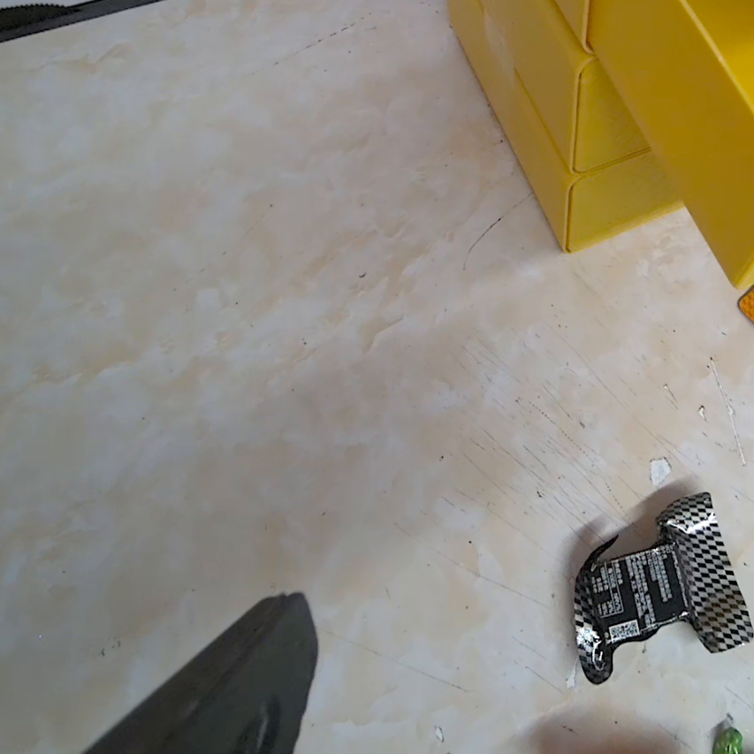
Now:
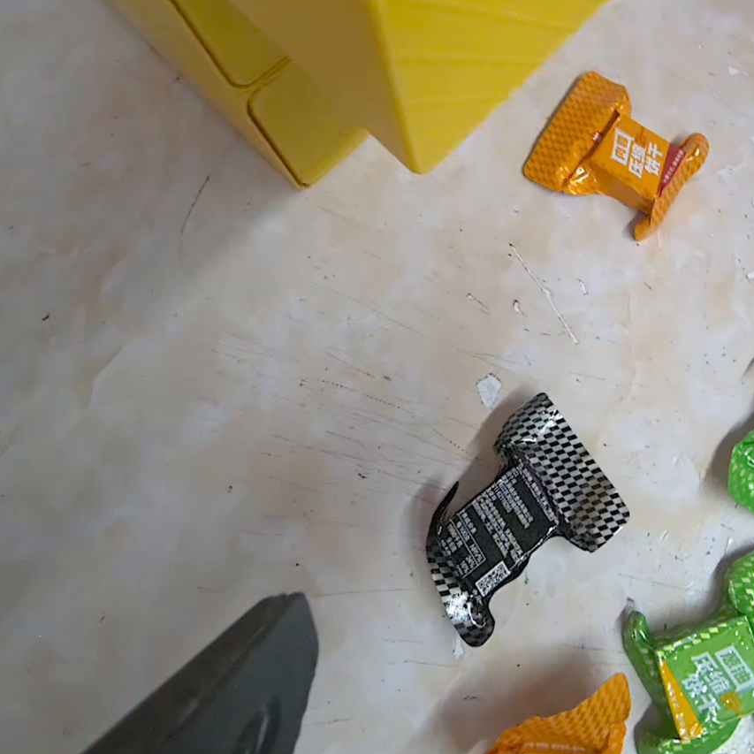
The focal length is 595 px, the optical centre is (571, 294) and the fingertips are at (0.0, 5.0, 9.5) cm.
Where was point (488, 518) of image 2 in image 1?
[635, 577]
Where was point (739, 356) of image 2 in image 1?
out of view
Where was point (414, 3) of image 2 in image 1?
out of view
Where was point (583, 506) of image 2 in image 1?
[714, 609]
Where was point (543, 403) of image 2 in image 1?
[704, 502]
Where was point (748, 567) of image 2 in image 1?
out of view
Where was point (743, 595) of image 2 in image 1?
out of view
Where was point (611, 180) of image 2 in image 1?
out of view
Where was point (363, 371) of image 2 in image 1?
[565, 411]
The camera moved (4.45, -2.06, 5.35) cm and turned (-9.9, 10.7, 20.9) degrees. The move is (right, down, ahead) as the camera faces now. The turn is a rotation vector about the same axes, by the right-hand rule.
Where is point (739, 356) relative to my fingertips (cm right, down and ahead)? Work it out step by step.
In image 1: out of view, so can't triangulate
Depth by eye ≈ 29.7 cm
Right of the camera ≈ 8.4 cm
Down from the camera ≈ 2.9 cm
Offset = (right, down, depth) - fingertips = (8.4, 2.9, 29.7) - (0.0, 5.0, 9.5) = (8.4, -2.1, 20.2) cm
If I closed now, would that point be between the fingertips? no
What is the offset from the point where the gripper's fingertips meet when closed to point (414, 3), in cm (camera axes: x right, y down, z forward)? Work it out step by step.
In image 1: out of view, so can't triangulate
Depth by eye ≈ 9.7 cm
Right of the camera ≈ -2.6 cm
Down from the camera ≈ -4.4 cm
Offset = (right, down, depth) - fingertips = (-2.6, -4.4, 9.7) - (0.0, 5.0, 9.5) = (-2.6, -9.4, 0.2) cm
If I closed now, would that point be between the fingertips? no
